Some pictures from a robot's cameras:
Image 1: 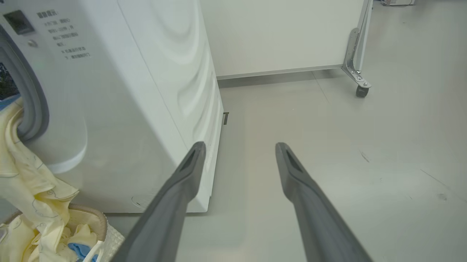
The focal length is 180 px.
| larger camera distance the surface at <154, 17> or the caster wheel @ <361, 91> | The caster wheel @ <361, 91> |
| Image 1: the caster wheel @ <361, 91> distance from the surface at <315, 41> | 25 centimetres |
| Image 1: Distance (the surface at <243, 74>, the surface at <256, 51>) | 11 centimetres |
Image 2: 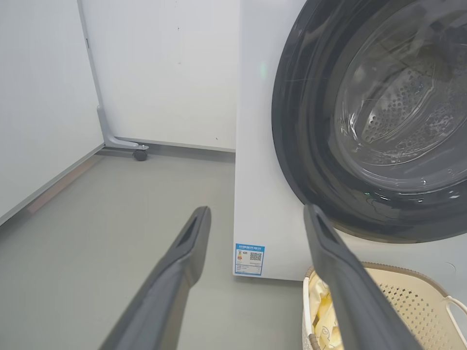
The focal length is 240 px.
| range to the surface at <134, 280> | 57 centimetres |
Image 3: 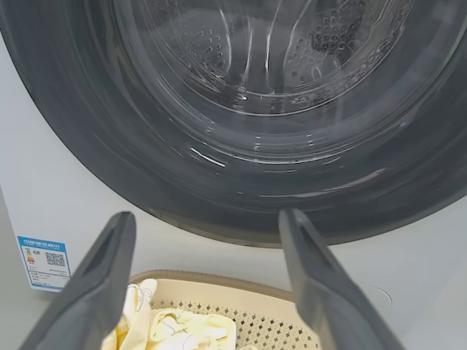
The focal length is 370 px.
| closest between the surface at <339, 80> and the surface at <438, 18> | The surface at <438, 18> |
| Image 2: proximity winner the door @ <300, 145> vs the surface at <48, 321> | The door @ <300, 145> |
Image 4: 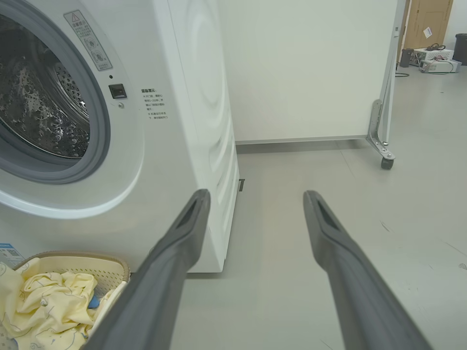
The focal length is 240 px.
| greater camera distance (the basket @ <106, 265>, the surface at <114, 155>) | The basket @ <106, 265> |
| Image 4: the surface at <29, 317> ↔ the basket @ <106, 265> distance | 15 centimetres |
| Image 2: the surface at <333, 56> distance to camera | 27 centimetres |
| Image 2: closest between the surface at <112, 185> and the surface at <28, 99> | The surface at <28, 99> |
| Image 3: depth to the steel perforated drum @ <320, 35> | 31 centimetres |
